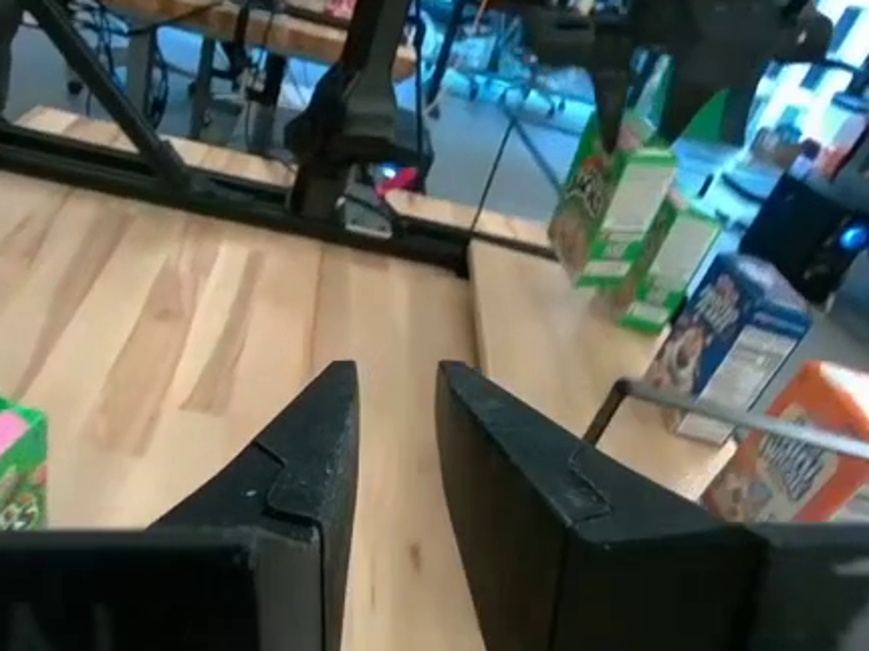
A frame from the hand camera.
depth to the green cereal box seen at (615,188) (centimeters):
46.8
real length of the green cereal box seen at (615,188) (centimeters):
12.8
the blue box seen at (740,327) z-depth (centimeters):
43.8
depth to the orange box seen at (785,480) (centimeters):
36.4
